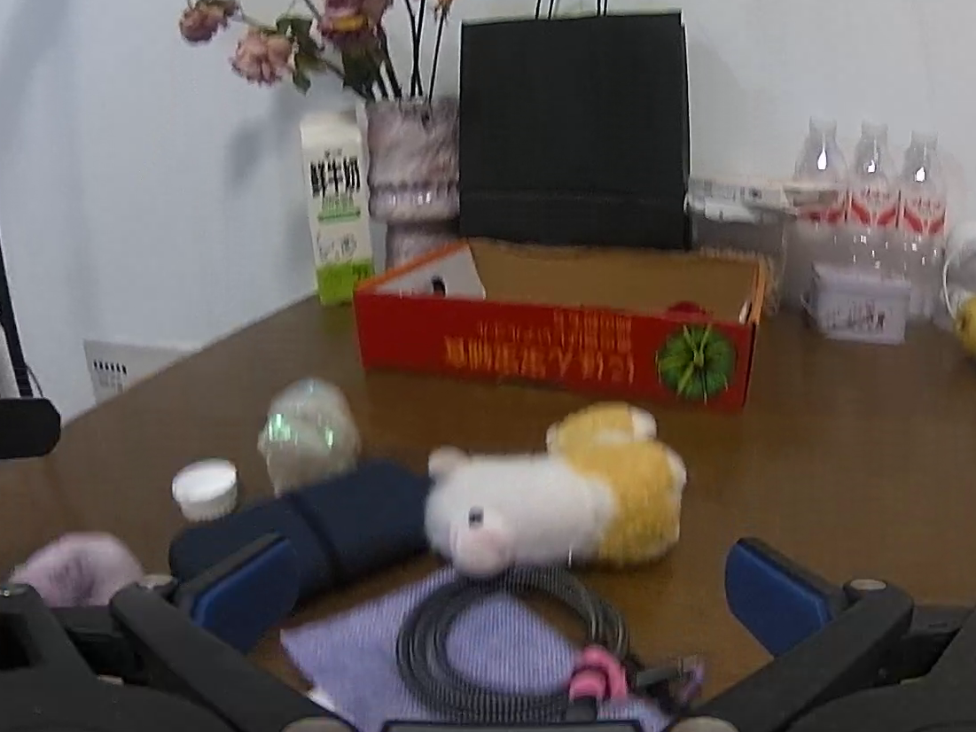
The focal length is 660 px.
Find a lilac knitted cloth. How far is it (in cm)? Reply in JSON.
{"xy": [503, 645], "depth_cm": 26.2}
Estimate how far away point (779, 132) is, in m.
0.70
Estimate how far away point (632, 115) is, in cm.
64.0
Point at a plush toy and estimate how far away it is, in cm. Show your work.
Position in the image: (602, 497)
Endpoints: (427, 499), (686, 479)
Size in the image = sqrt((686 - 427)**2 + (499 - 479)**2) = 260 px
Real size ~ 12.1 cm
Distance = focal length * real size / size in the image = 660 * 12.1 / 260 = 30.7 cm
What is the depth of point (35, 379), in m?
1.38
